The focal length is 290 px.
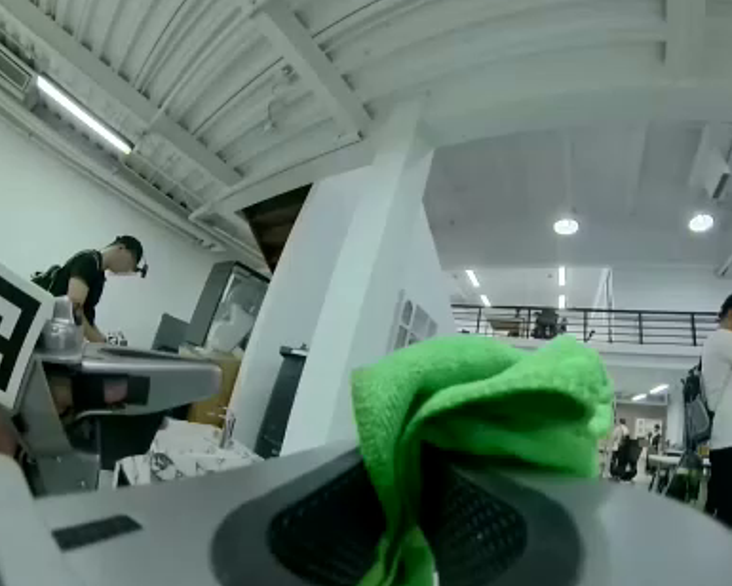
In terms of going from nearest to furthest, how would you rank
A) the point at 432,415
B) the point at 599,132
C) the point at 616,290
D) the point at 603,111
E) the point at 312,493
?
the point at 312,493, the point at 432,415, the point at 603,111, the point at 599,132, the point at 616,290

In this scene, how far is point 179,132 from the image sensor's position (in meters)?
2.27

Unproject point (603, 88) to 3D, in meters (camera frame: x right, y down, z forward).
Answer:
(1.081, -0.995, 0.911)

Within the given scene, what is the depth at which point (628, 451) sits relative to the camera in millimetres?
3292

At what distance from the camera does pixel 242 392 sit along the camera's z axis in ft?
5.48

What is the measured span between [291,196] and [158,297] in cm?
211.1

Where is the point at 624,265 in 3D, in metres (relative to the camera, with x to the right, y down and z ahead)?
(5.606, -0.650, 4.767)

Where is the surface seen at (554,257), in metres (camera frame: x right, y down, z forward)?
(4.145, -0.814, 5.507)

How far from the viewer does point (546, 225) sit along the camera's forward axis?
4.84 m

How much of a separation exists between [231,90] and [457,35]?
1.62 meters

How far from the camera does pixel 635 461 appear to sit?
10.265ft

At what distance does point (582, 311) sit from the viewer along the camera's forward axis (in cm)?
501.8

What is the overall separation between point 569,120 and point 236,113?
7.656 feet

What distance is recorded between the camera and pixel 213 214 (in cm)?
325.7

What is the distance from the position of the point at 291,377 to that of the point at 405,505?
1.58 m

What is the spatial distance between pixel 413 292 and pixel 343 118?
178.0 centimetres

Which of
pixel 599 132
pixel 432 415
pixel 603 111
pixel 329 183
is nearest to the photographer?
pixel 432 415

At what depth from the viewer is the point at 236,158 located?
2.58 metres

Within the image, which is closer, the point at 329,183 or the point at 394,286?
the point at 394,286

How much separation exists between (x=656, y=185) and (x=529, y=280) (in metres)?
3.30

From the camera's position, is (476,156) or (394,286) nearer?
(394,286)

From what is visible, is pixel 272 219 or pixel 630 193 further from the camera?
pixel 630 193

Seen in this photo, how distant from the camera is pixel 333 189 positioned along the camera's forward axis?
2181 millimetres
